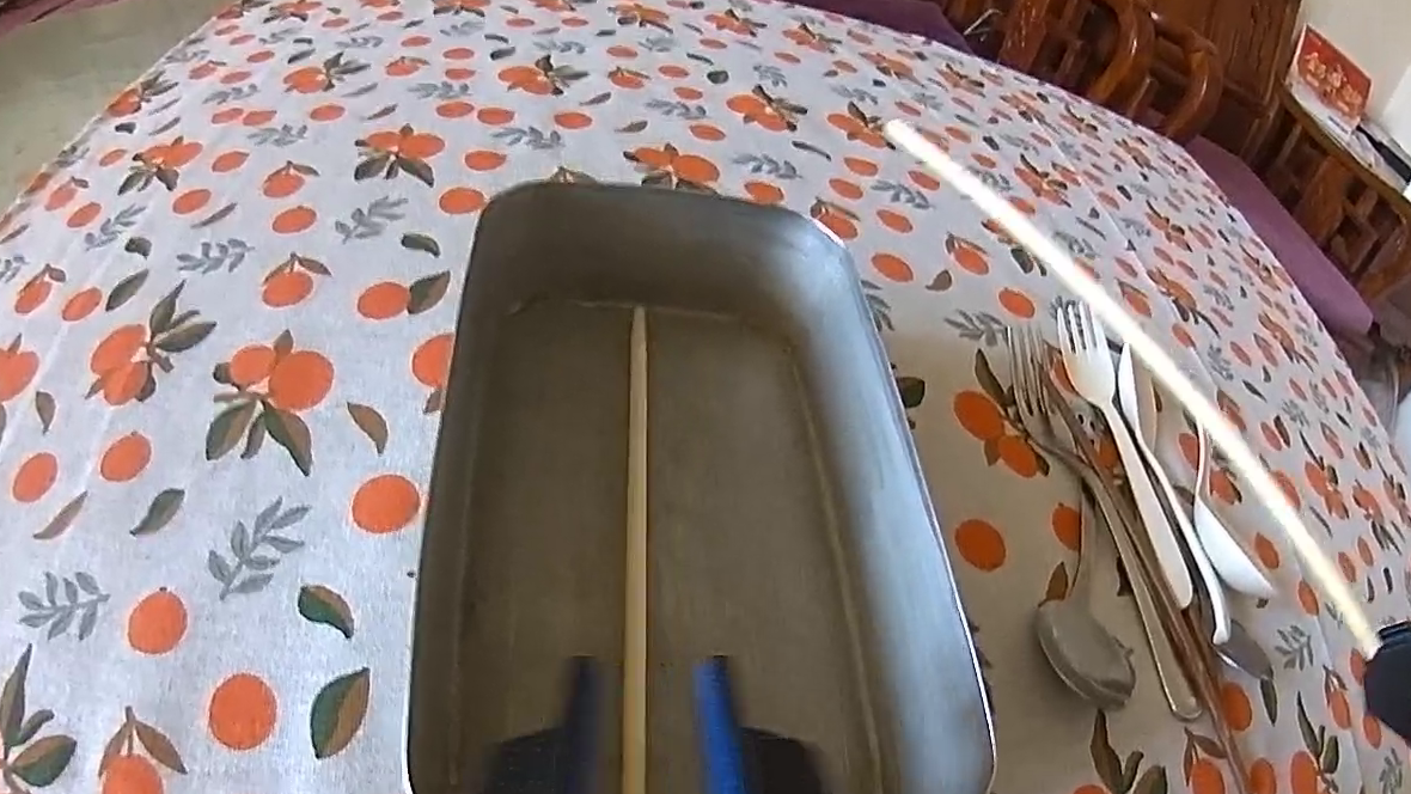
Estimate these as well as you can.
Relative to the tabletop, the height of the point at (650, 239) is 0.034 m.
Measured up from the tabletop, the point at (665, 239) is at 0.035 m.
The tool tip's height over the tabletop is 0.060 m.
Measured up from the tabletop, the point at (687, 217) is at 0.045 m.
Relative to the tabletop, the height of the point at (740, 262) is 0.029 m.
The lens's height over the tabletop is 0.186 m.
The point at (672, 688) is 0.000 m above the tabletop.
